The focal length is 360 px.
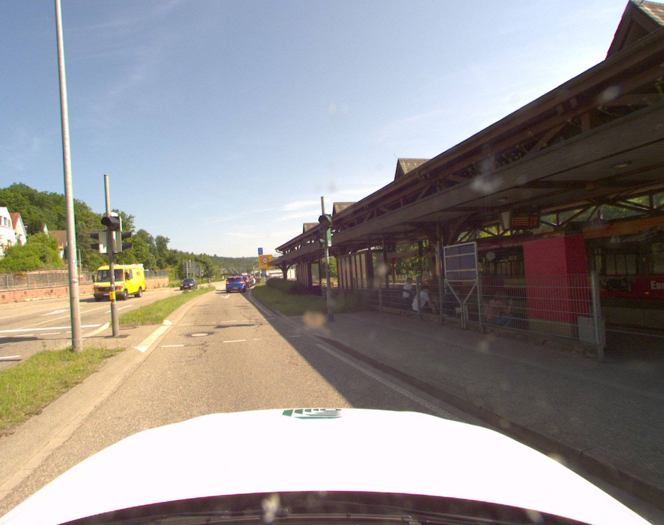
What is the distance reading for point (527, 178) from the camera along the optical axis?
6.63m

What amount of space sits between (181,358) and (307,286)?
18.0 m

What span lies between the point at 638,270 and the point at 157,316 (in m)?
18.1

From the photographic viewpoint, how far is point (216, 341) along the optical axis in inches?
331

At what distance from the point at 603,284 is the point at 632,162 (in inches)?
439

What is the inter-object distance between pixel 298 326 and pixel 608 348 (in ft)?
22.7

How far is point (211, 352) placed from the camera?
712 cm

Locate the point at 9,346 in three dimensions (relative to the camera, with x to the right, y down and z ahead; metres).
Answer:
(-8.07, 2.09, 8.43)

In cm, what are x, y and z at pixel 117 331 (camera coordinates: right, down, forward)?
(-578, 183, 928)

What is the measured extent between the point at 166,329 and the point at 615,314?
14376mm

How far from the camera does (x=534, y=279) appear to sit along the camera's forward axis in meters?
7.35

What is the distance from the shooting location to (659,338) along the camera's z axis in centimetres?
736

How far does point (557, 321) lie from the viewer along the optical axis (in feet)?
20.7

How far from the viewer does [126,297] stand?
86.0ft

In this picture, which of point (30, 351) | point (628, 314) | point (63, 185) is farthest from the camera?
point (628, 314)

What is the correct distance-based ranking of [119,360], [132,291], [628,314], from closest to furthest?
[119,360]
[628,314]
[132,291]

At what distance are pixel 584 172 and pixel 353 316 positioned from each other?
24.2 feet

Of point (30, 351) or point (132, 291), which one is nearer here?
point (30, 351)

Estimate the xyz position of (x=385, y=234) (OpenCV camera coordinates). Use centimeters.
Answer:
(208, -110, 1487)

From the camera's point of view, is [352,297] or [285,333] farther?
[352,297]

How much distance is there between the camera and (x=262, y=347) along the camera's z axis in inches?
292

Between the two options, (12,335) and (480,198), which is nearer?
(480,198)

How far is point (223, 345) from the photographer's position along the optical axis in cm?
786
